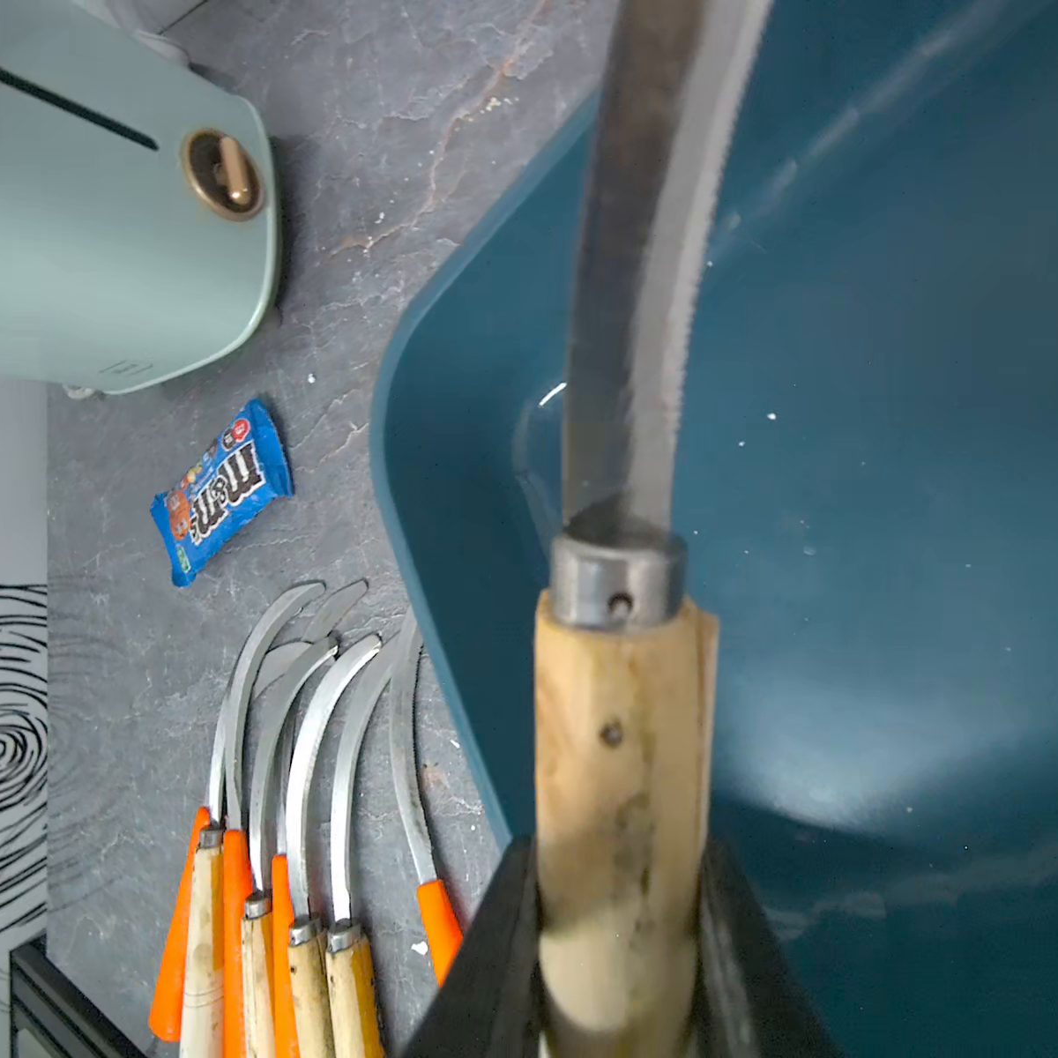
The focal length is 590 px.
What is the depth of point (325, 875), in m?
0.338
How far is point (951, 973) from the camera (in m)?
0.160
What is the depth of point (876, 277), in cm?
18.5
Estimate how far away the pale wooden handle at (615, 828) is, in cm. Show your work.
Real size ≈ 2.0 cm
Edges: (537, 824), (705, 833)
Apparent size = √((705 − 537)² + (833 − 824)²) = 168 px
Depth = focal length × real size ÷ apparent size = 590 × 2.0 ÷ 168 = 7.0 cm
